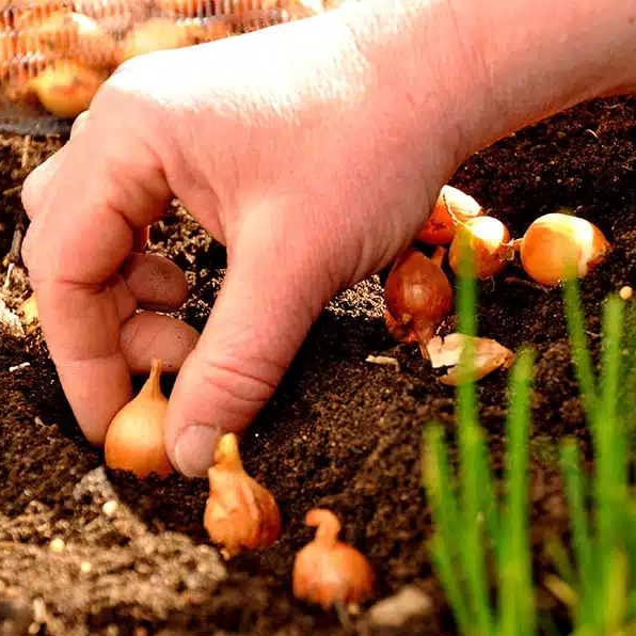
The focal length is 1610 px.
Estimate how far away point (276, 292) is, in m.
0.49
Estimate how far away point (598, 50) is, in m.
0.52
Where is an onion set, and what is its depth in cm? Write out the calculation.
Location: (238, 504)
Edges: (220, 439), (251, 549)
Span in the image = sqrt((251 - 220)**2 + (549 - 439)**2) = 114 px
Actual span ~ 3.3 cm
Depth = focal length * actual span / span in the image = 1610 * 3.3 / 114 = 46.6 cm
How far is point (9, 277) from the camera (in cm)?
61.7
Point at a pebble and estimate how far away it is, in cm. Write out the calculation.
Location: (400, 607)
Edges: (368, 619), (430, 598)
Span in the image = sqrt((430 - 368)**2 + (619 - 598)**2) = 65 px
Actual span ~ 1.6 cm
Depth = focal length * actual span / span in the image = 1610 * 1.6 / 65 = 39.6 cm
